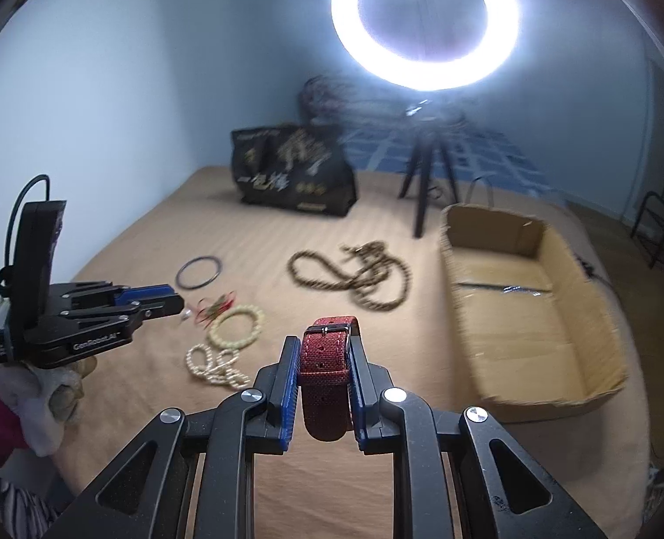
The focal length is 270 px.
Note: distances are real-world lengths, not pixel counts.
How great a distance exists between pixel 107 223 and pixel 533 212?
0.91m

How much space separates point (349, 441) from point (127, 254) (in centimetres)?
48.8

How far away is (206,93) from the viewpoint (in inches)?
23.77

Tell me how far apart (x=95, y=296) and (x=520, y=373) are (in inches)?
15.26

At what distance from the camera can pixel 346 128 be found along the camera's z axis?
3.431ft

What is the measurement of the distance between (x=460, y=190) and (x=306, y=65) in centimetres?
104.7

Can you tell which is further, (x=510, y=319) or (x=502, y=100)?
(x=502, y=100)

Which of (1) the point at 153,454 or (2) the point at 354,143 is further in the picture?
(2) the point at 354,143

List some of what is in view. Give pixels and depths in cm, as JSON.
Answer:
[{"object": "red watch", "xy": [328, 356], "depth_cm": 10.2}, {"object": "cardboard box", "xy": [547, 333], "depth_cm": 21.9}]

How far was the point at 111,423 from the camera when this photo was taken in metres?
0.17

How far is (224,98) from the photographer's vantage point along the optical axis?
67.7 centimetres

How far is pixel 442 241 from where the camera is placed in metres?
0.26

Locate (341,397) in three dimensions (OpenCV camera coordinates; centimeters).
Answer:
(0.4, 5.0, 9.7)

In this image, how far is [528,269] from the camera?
0.29 metres

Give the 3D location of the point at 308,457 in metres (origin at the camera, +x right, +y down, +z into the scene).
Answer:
(-0.017, 0.142, 0.168)

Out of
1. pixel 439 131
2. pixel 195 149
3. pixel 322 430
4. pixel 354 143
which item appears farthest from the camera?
pixel 354 143

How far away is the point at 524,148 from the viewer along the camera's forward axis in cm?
118.7

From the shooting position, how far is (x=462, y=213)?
0.32 meters
